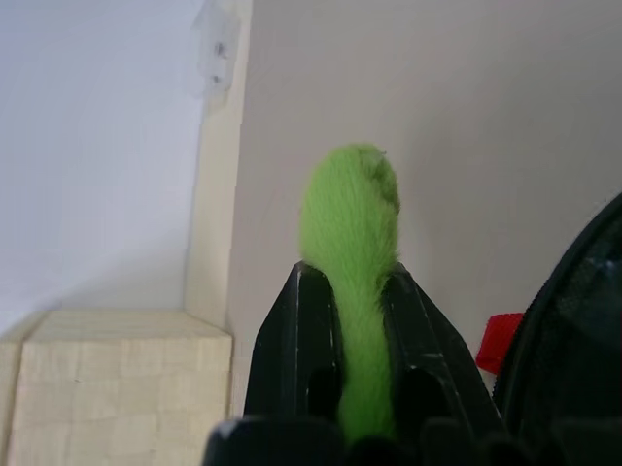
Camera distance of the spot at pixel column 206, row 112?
57.6 cm
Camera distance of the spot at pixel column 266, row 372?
5.9 cm
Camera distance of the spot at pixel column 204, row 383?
35.1 cm
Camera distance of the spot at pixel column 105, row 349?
31.6 cm
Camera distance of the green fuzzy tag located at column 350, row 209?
7.5 cm
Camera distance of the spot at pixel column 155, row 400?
33.0 cm
